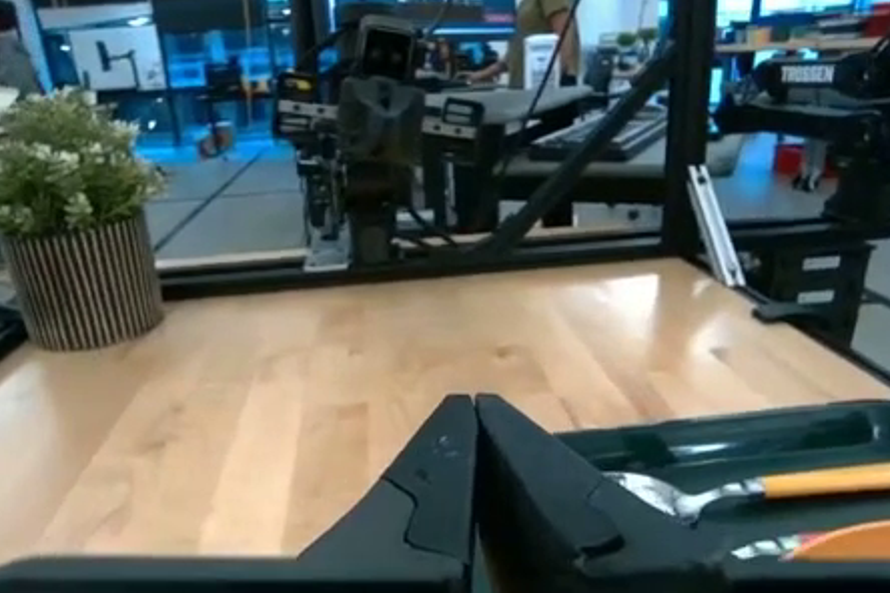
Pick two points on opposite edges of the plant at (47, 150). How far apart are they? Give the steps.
Physical span ≈ 12.2 cm
Edges: (34, 97), (68, 231)
Span in the image = √((68 - 34)² + (231 - 97)²) = 138 px
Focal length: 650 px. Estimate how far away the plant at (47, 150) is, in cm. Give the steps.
Distance = focal length × physical span / span in the image = 650 × 12.2 / 138 = 57.5 cm
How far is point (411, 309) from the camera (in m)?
0.66
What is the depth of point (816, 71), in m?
0.86
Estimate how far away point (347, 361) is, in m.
0.56
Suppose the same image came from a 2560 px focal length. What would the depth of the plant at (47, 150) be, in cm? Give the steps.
Distance = focal length × physical span / span in the image = 2560 × 12.2 / 138 = 226.3 cm
